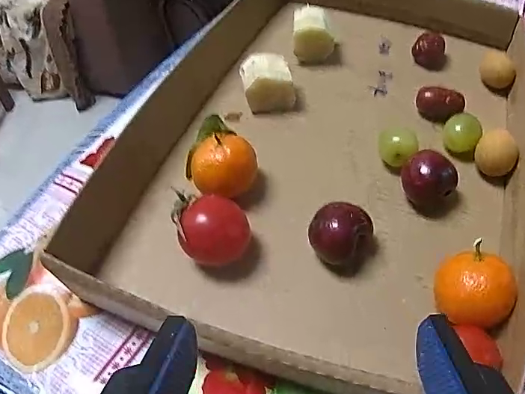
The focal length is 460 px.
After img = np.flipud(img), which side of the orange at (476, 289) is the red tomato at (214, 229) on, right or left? Left
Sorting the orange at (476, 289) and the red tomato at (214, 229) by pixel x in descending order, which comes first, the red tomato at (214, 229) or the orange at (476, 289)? The orange
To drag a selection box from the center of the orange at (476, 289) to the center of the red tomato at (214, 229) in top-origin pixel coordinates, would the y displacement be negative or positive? Negative
